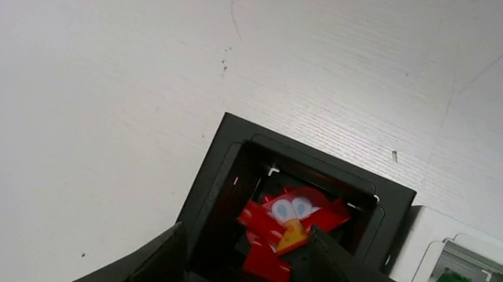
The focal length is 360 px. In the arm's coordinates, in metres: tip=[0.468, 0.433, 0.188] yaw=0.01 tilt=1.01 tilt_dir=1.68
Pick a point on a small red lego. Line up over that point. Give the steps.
Small red lego: pixel (278, 225)
Where the gripper would land: (277, 232)
Offset right in the image ≈ 0.000 m
Offset up in the image ≈ 0.005 m
Image right, in the arm's axes = (cos(yaw), sin(yaw)) = (cos(0.01), sin(0.01)) = (1.000, 0.010)
Image up, in the arm's axes = (-sin(yaw), cos(yaw)) = (-0.010, 1.000)
Move = offset right · image right + offset up · image up = 0.000 · (1.000, 0.010) + 0.005 · (-0.010, 1.000) = (0.000, 0.005) m
Goal = tip + move = (0.468, 0.433) + (0.000, 0.005) = (0.468, 0.438) m
Distance to move = √(0.000² + 0.005²) = 0.005 m
Lined up to begin with (within 0.02 m)? 0.005 < 0.02, so yes
